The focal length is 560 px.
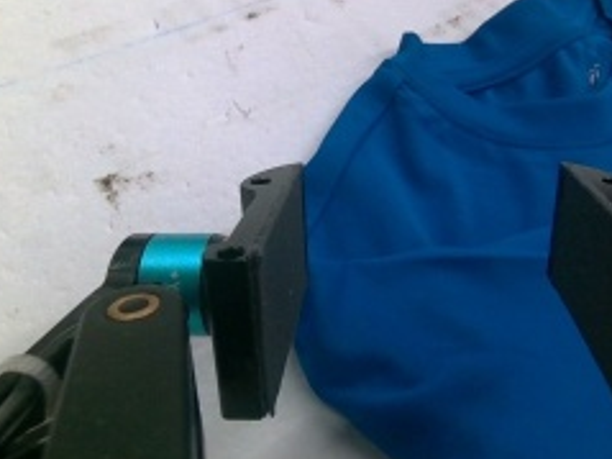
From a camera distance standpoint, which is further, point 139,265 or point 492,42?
point 492,42

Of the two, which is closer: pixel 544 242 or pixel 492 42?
pixel 544 242

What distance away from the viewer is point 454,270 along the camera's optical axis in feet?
0.448

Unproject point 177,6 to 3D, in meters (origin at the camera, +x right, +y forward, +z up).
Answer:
(-0.040, 0.178, 0.070)

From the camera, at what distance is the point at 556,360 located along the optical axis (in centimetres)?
13.0

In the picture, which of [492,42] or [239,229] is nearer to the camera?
[239,229]

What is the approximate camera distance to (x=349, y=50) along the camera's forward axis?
0.183m

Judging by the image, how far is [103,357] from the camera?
2.55 inches

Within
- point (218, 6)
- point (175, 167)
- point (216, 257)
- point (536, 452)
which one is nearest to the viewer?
point (216, 257)

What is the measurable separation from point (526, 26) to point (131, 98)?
134 mm

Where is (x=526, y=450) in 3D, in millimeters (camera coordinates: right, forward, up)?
(48, 119, -48)

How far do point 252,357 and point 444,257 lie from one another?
0.072m

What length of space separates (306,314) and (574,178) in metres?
0.060

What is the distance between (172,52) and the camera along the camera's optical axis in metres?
0.168

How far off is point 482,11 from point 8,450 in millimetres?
206

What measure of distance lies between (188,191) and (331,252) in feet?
0.130

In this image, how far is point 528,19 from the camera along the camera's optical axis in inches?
7.40

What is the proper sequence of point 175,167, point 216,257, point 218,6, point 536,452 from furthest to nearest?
point 218,6 → point 175,167 → point 536,452 → point 216,257

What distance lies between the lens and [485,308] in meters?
0.134

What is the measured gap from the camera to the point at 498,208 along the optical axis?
157 millimetres

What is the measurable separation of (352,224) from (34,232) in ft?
0.239

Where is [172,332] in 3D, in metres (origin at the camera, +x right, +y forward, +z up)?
(-0.015, 0.068, -0.012)

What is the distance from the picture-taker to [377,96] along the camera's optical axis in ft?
0.538
